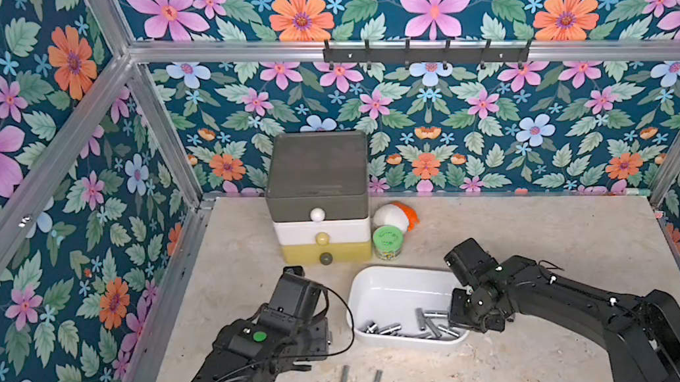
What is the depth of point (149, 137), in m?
1.08
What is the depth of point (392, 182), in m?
1.24
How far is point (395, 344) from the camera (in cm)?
94.8
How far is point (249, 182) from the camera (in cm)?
122.5
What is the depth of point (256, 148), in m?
1.16
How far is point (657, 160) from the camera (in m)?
1.19
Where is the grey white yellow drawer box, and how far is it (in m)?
(318, 193), 0.942 m
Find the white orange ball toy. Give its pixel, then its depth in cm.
(397, 214), 112.1 cm
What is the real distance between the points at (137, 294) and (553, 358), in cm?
88.0
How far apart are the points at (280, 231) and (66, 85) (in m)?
0.44
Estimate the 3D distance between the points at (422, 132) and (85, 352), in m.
0.81
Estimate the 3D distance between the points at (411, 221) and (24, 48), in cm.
75.9
